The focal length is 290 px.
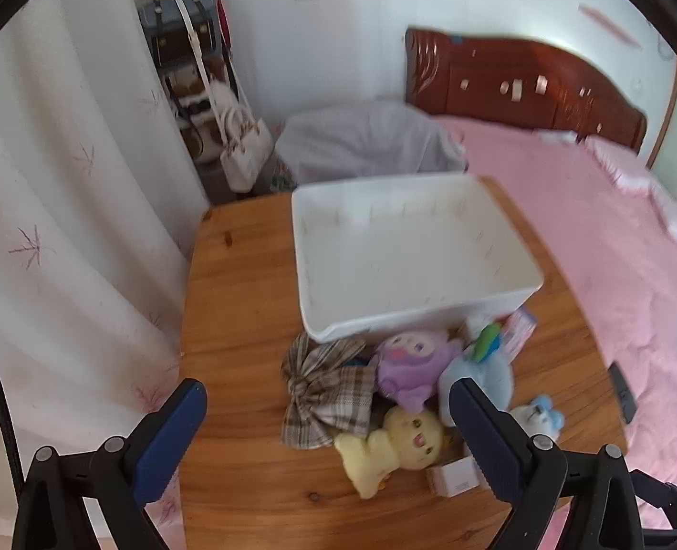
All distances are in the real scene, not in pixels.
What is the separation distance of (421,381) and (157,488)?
25.7 centimetres

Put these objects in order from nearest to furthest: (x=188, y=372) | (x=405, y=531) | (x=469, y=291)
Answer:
(x=405, y=531) < (x=188, y=372) < (x=469, y=291)

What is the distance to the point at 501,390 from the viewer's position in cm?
25.6

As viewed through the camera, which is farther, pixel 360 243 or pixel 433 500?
pixel 360 243

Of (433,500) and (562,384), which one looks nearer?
(433,500)

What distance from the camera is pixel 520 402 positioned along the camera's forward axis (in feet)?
0.987

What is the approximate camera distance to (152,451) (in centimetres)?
5.9

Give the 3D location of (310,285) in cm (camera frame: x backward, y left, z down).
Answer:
(-37.4, 3.6, 1.3)

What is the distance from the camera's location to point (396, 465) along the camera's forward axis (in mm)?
243

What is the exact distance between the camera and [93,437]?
0.208 meters

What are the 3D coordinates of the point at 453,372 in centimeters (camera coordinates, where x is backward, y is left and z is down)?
(-26.4, -11.4, 9.4)

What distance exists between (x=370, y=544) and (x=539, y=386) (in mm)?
297

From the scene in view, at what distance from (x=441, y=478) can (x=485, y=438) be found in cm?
21.4

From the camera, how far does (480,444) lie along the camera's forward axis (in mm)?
76

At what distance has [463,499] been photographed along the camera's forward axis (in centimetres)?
22.5

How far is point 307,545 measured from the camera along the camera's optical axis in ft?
0.617

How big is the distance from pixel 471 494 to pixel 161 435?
32.0cm
